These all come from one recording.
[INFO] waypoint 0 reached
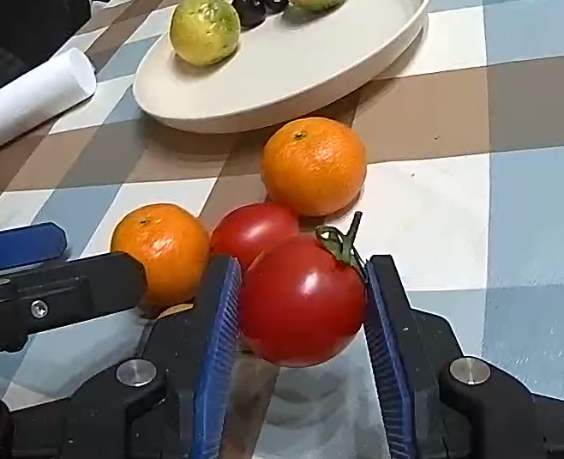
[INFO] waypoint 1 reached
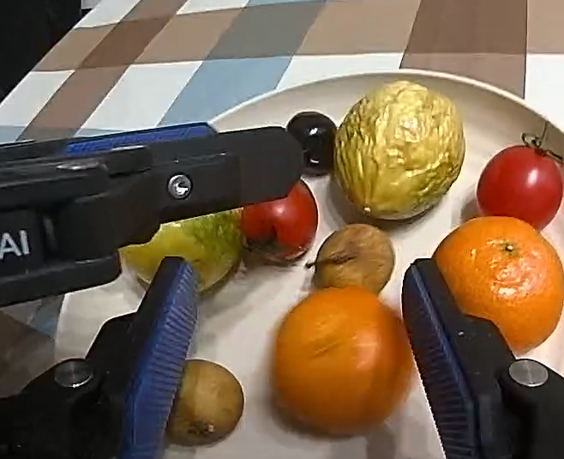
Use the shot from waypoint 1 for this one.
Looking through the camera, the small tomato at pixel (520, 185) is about 15.3 cm away.
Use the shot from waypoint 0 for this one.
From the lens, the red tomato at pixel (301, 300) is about 10.9 cm away.
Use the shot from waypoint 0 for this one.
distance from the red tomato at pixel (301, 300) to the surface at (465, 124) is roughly 14.3 cm
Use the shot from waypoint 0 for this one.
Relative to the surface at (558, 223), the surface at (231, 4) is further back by 19.2 cm.
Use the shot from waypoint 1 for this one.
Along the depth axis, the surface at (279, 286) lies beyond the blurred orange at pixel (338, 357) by 6.2 cm.
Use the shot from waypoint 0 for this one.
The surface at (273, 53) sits 32.1 cm from the camera.
